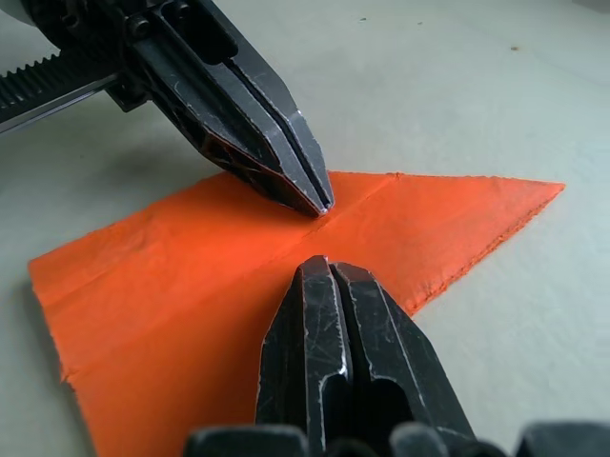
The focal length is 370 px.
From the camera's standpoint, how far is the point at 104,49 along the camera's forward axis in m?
0.111

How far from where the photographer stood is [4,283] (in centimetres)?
11.2

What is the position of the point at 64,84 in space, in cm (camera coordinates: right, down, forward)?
(-6.9, -4.1, 10.5)

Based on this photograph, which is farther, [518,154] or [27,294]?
[518,154]

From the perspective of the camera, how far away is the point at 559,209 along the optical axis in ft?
0.391

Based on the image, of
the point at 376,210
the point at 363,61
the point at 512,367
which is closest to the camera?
the point at 512,367

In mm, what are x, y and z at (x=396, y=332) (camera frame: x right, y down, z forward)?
(17, 19, 67)

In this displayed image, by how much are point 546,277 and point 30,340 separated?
0.477ft

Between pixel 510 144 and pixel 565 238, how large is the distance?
0.142 feet

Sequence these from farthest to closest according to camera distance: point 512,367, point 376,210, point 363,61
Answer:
1. point 363,61
2. point 376,210
3. point 512,367

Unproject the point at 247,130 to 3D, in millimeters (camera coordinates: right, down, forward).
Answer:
(-16, -27, 104)

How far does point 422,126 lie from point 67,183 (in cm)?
13.5

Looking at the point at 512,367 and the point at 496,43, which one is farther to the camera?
the point at 496,43

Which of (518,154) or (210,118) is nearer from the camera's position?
(210,118)

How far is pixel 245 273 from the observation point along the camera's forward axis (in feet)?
0.353

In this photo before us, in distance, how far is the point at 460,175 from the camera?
0.129m

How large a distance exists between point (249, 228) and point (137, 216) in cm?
3.8

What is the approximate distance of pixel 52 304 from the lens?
0.101m

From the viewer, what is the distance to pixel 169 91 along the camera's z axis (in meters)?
0.103

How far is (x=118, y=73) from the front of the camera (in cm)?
11.4

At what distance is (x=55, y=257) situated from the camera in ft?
0.364

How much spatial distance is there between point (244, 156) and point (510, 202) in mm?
85

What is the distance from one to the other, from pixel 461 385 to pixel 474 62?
14.8 cm
